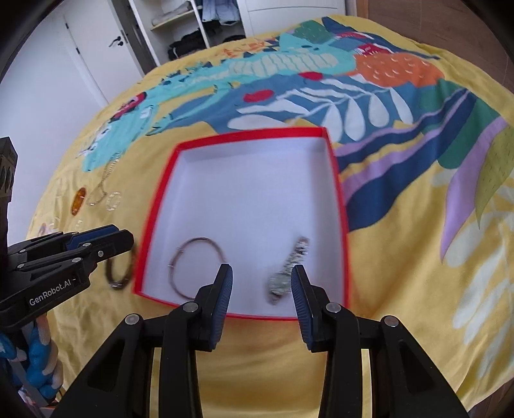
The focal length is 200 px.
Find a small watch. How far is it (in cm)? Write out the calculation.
Position in the image: (281, 280)
Edges: (272, 303), (300, 237)
Apparent span = √((300 − 272)² + (303 − 237)²) = 72 px
Real span ≈ 7.0 cm
Distance from the camera = focal length × real span ÷ apparent span = 200 × 7.0 ÷ 72 = 19.4 cm
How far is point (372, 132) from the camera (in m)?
0.236
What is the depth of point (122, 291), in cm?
20.4
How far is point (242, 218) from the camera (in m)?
0.223
